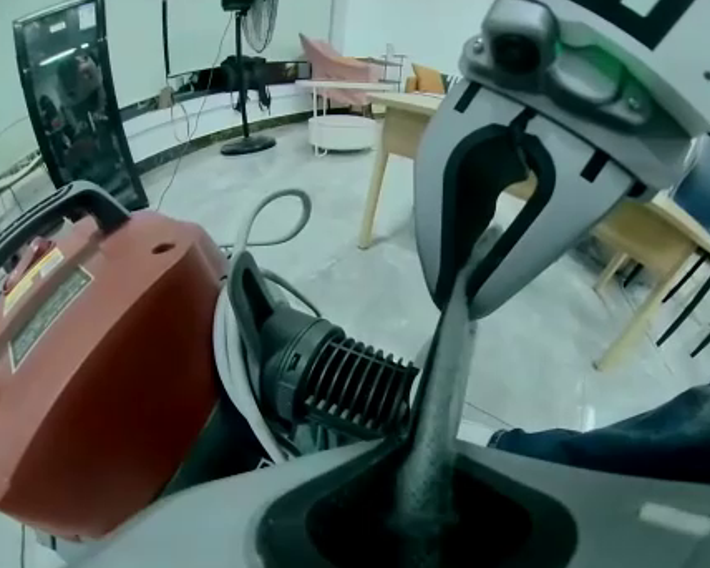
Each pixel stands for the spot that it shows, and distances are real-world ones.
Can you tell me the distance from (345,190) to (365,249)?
0.50 m

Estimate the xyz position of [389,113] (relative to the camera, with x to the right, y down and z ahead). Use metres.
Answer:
(0.066, -0.416, 0.556)

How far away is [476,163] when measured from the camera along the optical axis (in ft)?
0.38

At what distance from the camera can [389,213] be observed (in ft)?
3.48

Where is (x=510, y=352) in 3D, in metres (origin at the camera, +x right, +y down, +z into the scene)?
(0.406, 0.179, 0.559)

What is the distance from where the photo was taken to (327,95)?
217.2 cm

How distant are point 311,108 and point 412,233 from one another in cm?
247.9

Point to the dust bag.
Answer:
(437, 381)

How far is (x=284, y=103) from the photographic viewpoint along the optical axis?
90.66 inches

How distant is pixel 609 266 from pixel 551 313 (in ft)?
1.23

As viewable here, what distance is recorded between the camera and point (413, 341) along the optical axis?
1.986 ft

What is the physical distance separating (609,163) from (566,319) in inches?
32.88

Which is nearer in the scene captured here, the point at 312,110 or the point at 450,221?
the point at 450,221

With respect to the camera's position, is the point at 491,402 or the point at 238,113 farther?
the point at 238,113

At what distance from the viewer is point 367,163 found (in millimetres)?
1518

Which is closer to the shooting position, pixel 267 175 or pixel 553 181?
pixel 553 181

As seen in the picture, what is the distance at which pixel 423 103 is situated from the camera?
0.52 m

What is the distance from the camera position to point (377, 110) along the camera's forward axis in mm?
2809
